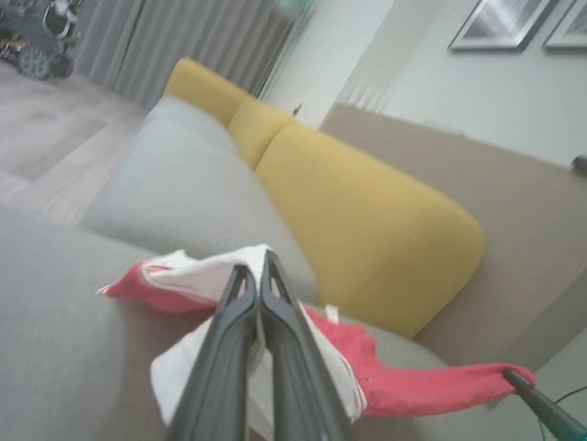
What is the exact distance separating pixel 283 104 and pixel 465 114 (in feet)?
5.179

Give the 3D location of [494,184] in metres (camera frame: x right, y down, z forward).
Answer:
(0.576, -0.102, 0.927)

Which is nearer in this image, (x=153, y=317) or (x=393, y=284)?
(x=153, y=317)

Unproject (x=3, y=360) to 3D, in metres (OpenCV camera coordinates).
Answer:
(-0.218, 0.106, 0.190)

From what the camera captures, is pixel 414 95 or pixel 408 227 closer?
pixel 408 227

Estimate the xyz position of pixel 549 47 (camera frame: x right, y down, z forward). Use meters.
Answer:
(0.959, -0.649, 1.210)

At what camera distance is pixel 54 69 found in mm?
2188

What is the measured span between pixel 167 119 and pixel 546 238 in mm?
1496

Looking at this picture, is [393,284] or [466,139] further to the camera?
[466,139]

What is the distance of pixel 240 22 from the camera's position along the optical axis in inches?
124.65

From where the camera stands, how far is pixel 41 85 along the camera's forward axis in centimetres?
192.3

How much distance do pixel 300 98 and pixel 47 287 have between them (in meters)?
2.376

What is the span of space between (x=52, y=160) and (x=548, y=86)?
1.983m

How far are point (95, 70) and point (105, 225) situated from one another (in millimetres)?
3277

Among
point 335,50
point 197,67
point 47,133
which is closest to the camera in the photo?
point 47,133

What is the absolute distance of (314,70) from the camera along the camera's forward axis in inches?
92.65

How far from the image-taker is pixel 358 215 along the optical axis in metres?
0.845

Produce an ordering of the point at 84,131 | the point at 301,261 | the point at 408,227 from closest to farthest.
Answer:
the point at 408,227 → the point at 301,261 → the point at 84,131

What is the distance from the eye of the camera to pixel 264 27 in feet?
10.712

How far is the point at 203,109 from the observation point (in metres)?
2.576

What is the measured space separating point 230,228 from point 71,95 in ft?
7.557

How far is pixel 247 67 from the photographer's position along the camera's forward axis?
336.5 cm

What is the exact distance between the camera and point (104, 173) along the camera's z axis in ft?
4.412
